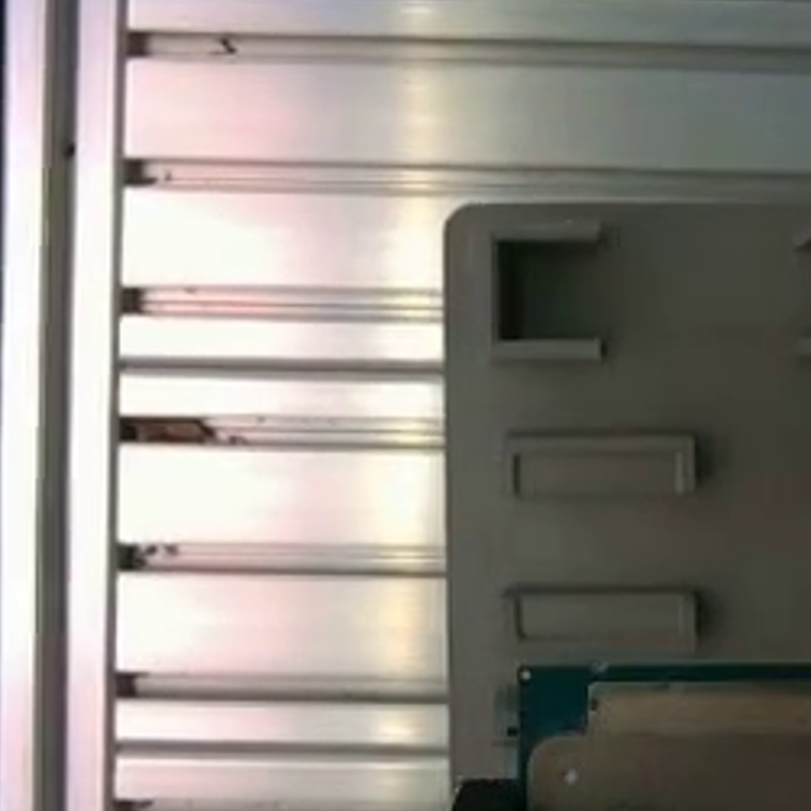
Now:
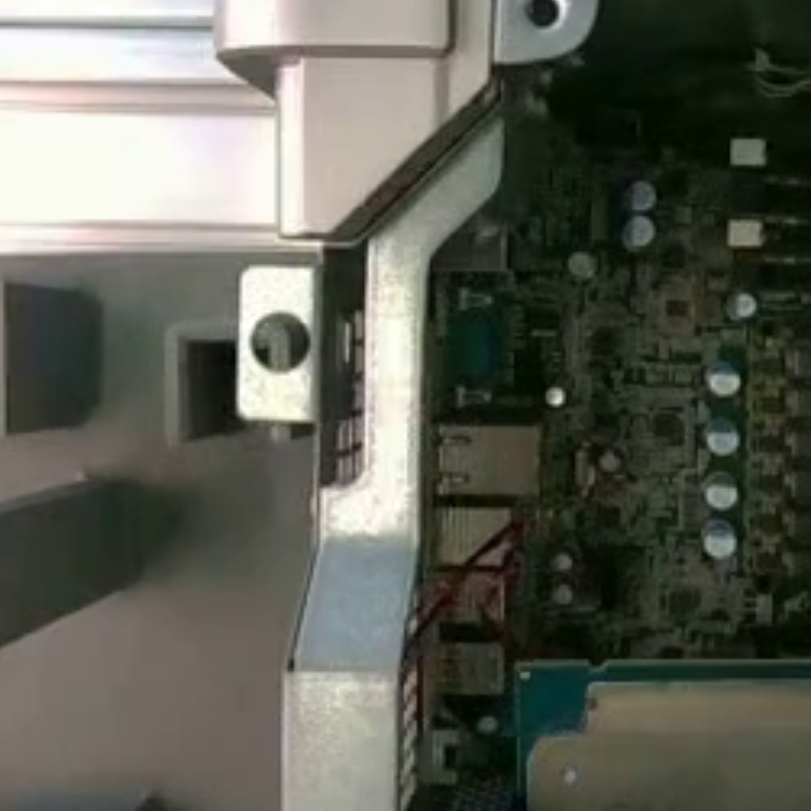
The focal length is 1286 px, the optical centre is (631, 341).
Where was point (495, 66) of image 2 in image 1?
out of view
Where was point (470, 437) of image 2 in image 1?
out of view
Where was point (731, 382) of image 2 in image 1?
out of view
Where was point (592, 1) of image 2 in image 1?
out of view
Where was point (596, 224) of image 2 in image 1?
out of view
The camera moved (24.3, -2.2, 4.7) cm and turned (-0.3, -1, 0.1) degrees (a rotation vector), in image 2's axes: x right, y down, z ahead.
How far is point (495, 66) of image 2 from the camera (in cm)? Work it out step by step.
In image 1: out of view, so can't triangulate
Estimated depth: about 18.8 cm
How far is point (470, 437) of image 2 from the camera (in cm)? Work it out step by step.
In image 1: out of view, so can't triangulate
Estimated depth: about 30.6 cm
